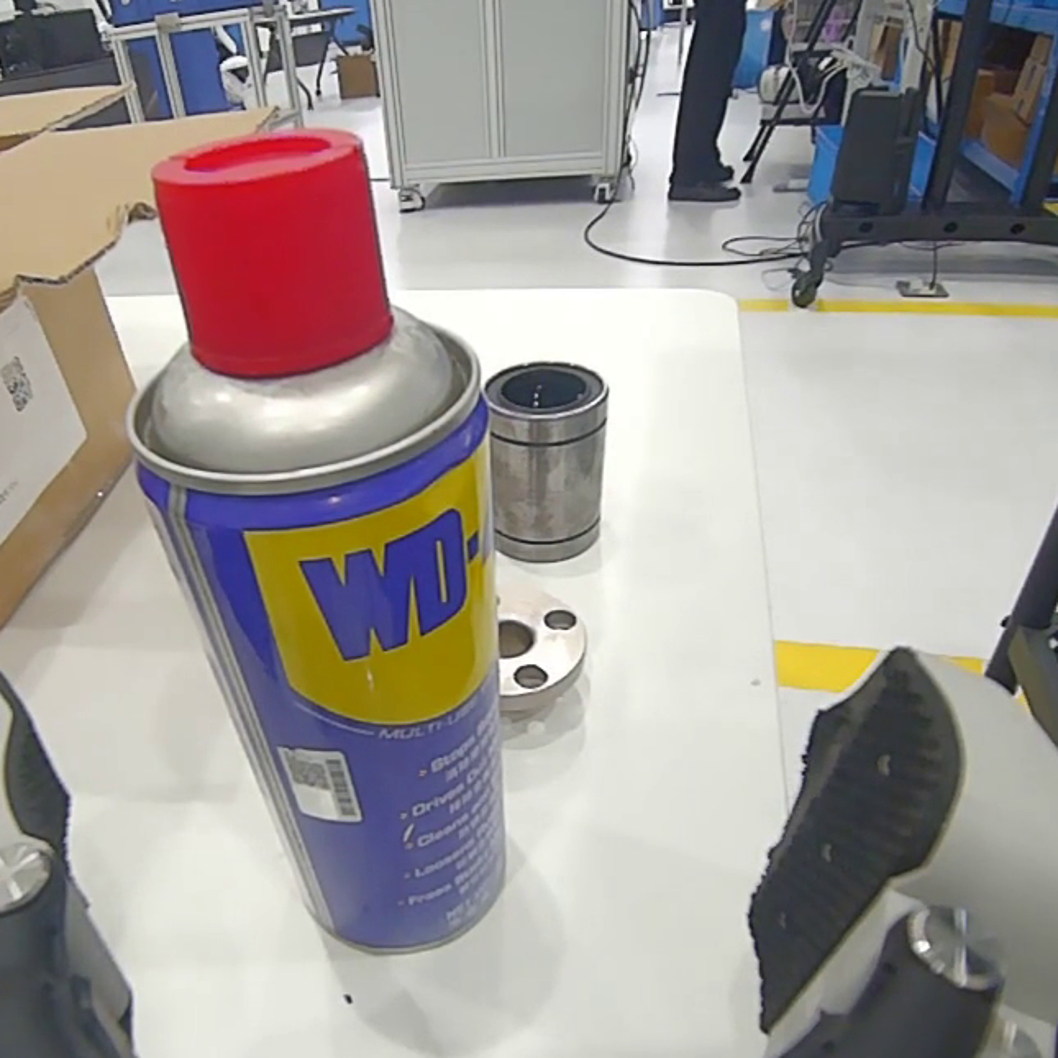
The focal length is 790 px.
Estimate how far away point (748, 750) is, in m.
0.264
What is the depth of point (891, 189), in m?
2.110
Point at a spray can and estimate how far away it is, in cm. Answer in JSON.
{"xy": [309, 446], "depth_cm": 12.0}
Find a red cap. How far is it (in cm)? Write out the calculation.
Position in the image: (273, 235)
Endpoints: (174, 271), (376, 237)
Size in the image = sqrt((376 - 174)^2 + (271 - 237)^2) = 205 px
True size: about 3.0 cm
Distance = focal length * true size / size in the image = 790 * 3.0 / 205 = 11.6 cm
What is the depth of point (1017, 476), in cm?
142.9
